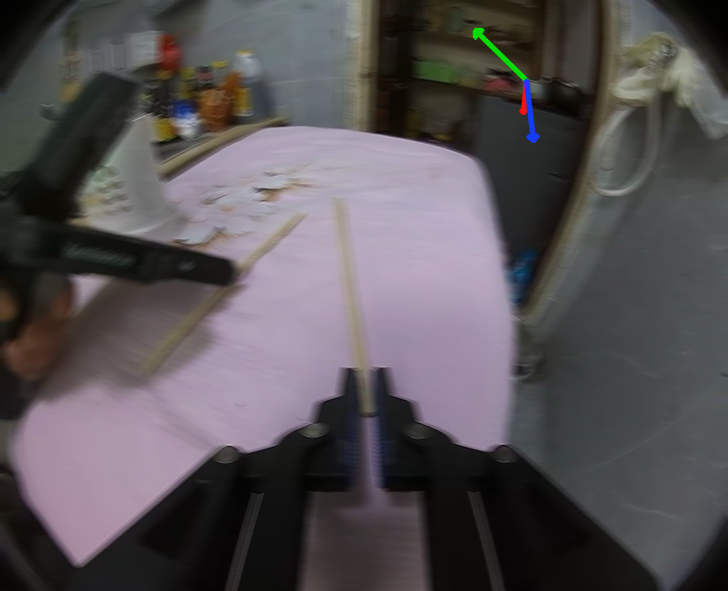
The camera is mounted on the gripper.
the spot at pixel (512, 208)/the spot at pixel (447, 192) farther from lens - the spot at pixel (512, 208)
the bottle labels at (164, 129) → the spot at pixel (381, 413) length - 99.8 cm
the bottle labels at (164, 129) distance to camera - 59.3 cm
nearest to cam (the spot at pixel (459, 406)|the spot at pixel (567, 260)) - the spot at pixel (459, 406)
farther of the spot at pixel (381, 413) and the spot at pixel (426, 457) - the spot at pixel (381, 413)
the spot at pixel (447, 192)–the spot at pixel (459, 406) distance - 23.5 cm
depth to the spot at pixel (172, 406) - 11.5 cm
